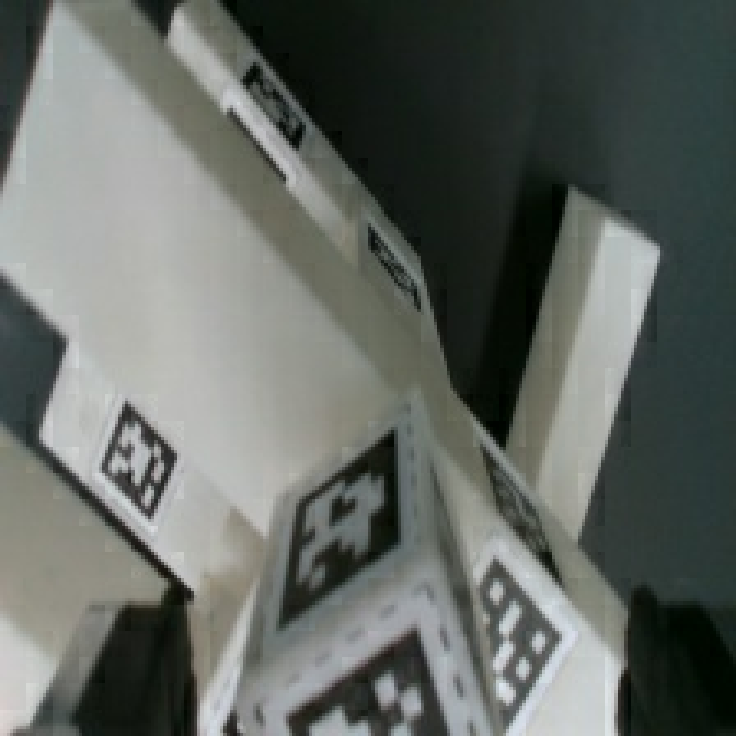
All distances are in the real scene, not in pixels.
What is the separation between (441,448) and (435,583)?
3.9 cm

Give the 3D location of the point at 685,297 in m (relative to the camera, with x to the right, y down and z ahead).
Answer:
(0.124, -0.014, 0.206)

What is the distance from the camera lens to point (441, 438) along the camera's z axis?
10.5 cm

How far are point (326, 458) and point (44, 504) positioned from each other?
0.249ft

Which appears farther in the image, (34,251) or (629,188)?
(629,188)

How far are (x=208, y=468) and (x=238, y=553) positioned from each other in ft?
0.267

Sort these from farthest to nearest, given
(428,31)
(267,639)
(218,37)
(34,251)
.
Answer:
(428,31) → (218,37) → (34,251) → (267,639)

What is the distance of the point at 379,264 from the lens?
0.150m

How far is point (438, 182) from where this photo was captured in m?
0.194

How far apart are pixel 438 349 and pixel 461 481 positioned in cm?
5.0

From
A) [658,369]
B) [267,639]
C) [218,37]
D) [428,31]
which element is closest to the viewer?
[267,639]

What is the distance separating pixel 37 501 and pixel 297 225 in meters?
0.076

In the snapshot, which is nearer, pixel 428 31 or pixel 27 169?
pixel 27 169

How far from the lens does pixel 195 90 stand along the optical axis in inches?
4.19

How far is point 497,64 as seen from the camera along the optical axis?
0.609 ft

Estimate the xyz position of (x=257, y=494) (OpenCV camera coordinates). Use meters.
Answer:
(-0.023, 0.015, 0.103)

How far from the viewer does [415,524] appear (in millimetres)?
70

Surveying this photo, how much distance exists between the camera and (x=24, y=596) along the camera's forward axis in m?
0.113

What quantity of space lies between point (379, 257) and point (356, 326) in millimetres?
53

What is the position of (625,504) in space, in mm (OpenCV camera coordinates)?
(109, 35, 226)

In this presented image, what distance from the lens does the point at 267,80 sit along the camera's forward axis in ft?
0.567

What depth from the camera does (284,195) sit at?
11.3cm

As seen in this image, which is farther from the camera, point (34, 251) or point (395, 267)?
point (395, 267)
